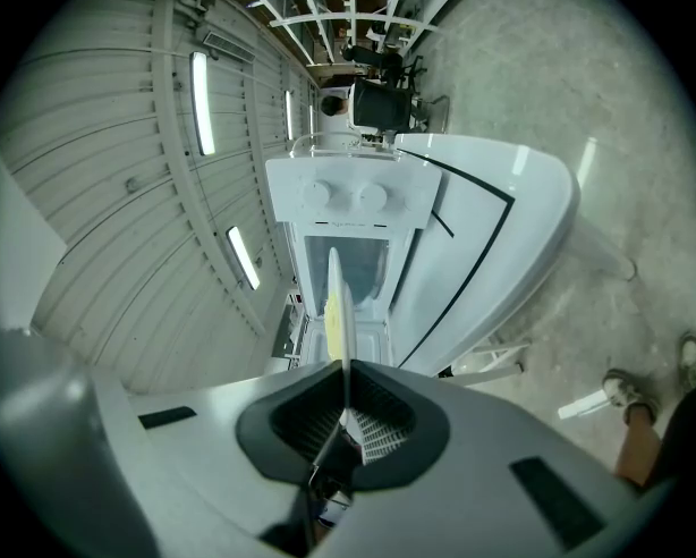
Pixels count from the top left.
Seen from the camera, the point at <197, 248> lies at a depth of 176 centimeters.
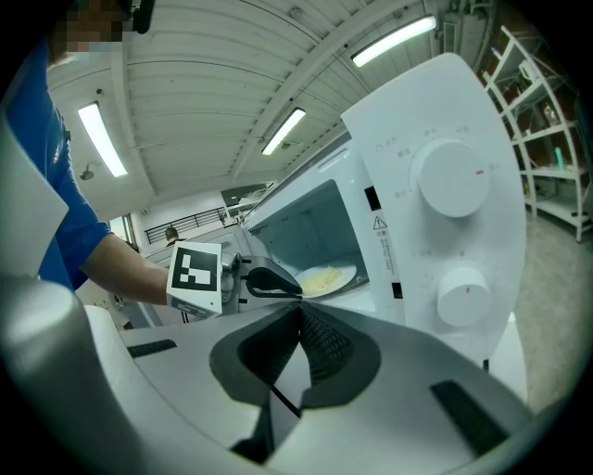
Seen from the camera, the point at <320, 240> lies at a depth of 51 centimeters.
